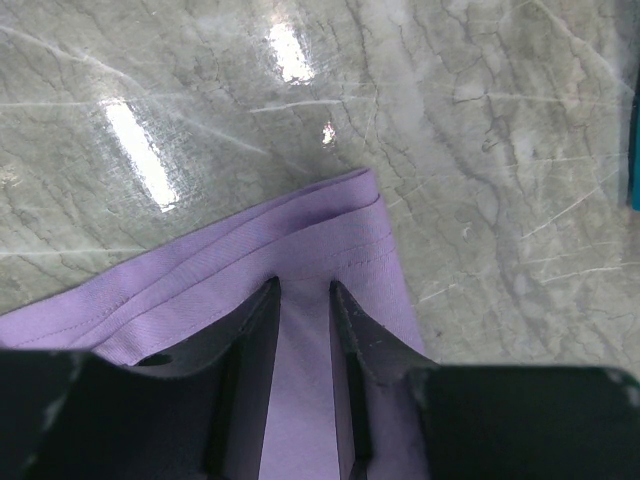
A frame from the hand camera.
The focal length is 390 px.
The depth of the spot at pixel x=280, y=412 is 16.8 centimetres.
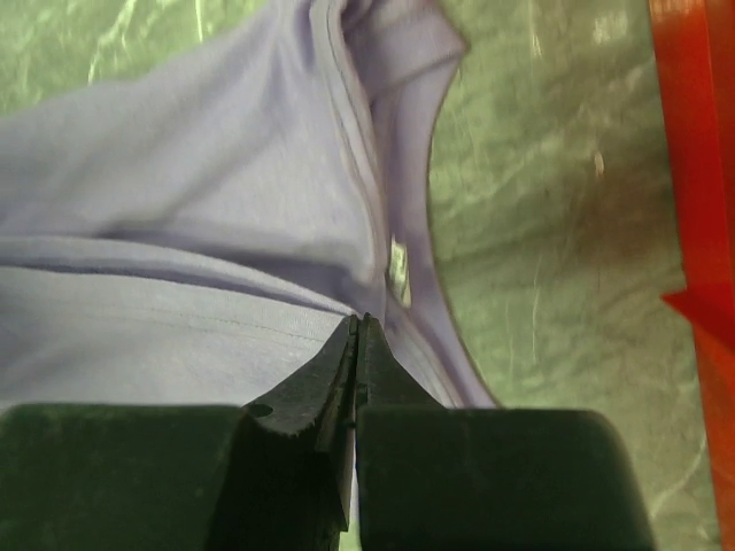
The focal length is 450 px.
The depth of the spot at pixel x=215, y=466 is 3.1 centimetres.
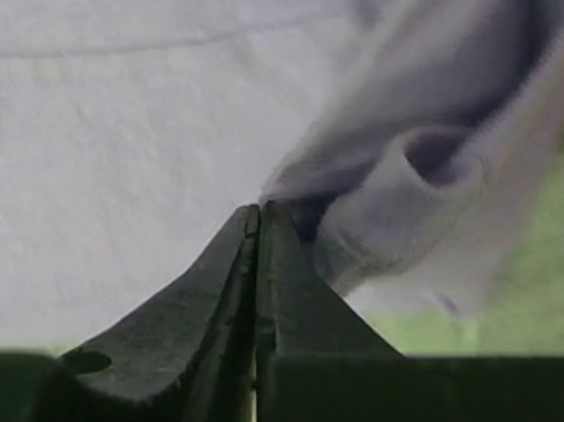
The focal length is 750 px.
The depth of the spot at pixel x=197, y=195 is 21.4 centimetres.
